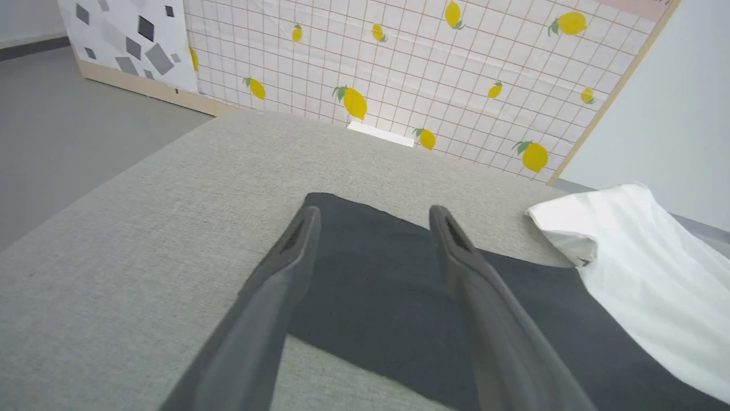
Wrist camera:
> Find the depth of the surface at (x=659, y=162).
A. 95 cm
B. 53 cm
A
> quick q: the surface at (x=72, y=278) farther from cam than the surface at (x=662, y=181)?
A. No
B. Yes
A
> From where the camera is, is the surface at (x=128, y=313) the more distant one compared to the surface at (x=277, y=226)?
A. No
B. Yes
A
> Out of the surface at (x=352, y=26) and the surface at (x=593, y=332), which one is the farther away?
A. the surface at (x=593, y=332)
B. the surface at (x=352, y=26)
B
> How far are the surface at (x=72, y=278) and the surface at (x=662, y=181) from each other?
A. 227 cm
B. 155 cm
C. 333 cm
B
